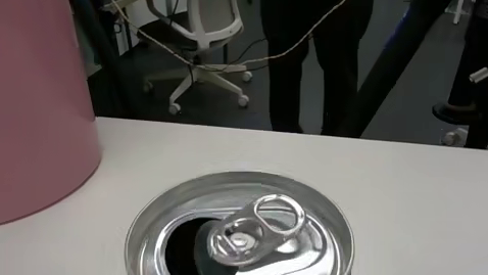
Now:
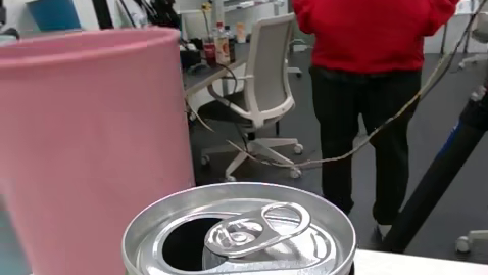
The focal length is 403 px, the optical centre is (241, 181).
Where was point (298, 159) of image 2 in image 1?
[247, 87]
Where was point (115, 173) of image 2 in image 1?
out of view
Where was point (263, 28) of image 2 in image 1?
out of view
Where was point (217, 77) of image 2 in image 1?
out of view
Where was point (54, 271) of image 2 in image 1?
out of view
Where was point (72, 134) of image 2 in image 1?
out of view
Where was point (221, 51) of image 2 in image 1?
out of view
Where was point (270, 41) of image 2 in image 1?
out of view
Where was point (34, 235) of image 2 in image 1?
out of view
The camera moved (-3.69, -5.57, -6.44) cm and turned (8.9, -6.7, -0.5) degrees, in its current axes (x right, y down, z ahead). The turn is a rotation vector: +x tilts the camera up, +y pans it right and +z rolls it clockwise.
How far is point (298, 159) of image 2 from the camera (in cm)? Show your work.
Match in image 1: (247, 87)
Lens distortion: small
With the camera's turn undone = (247, 87) rotated by (-8.9, 6.7, 0.5) degrees = (294, 151)
Disparity in y = 151 - 159 = -8 px, too small to triangulate
Depth by eye ≈ 271.6 cm
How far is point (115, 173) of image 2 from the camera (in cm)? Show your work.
Match in image 1: out of view, so can't triangulate
Depth by eye ≈ 26.8 cm
